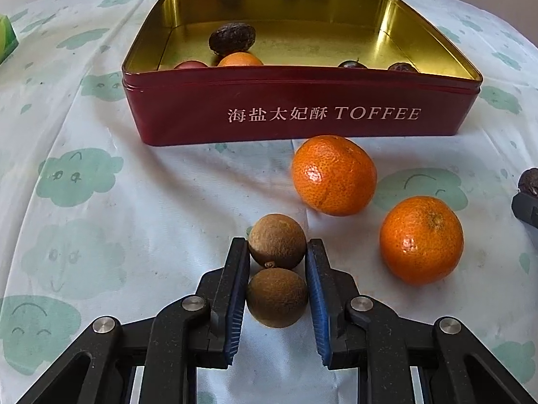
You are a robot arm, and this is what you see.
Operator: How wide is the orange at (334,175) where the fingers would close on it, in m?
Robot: about 0.042 meters
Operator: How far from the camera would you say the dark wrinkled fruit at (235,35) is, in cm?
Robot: about 21.3 centimeters
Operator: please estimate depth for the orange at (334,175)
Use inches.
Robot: about 5.0 inches
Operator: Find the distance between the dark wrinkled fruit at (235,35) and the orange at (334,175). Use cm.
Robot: about 14.8 centimeters
